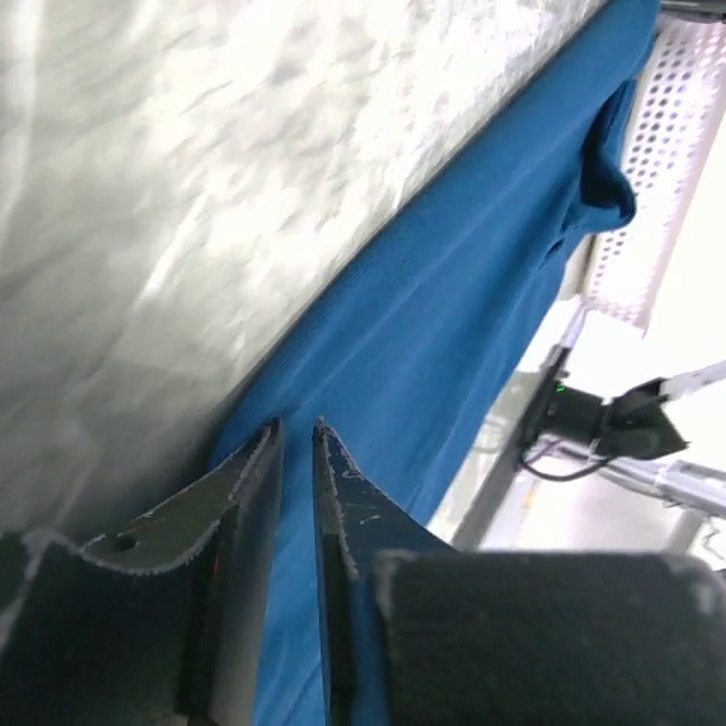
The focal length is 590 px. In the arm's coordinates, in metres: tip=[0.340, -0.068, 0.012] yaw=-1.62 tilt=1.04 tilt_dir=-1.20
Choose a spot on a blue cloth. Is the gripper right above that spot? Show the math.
Blue cloth: pixel (406, 351)
Spot straight below the gripper: (281, 433)
Gap right in the image ≈ 0.072 m
Gap up in the image ≈ -0.008 m, ignoring height (the point only appears above the landing spot because of the viewpoint)
Image right, in the arm's axes = (cos(yaw), sin(yaw)) = (cos(-1.62), sin(-1.62)) = (-0.049, -0.999)
Image up, in the arm's axes = (-sin(yaw), cos(yaw)) = (0.999, -0.049)
Move = gap right × image right + gap up × image up = 0.072 × (-0.049, -0.999) + (-0.008) × (0.999, -0.049) = (-0.012, -0.072) m
New position = tip + move = (0.340, -0.068) + (-0.012, -0.072) = (0.328, -0.140) m
Length of the move = √((-0.012)² + (-0.072)²) = 0.073 m
Lined up (within 0.02 m)? 0.073 ≥ 0.02, so no
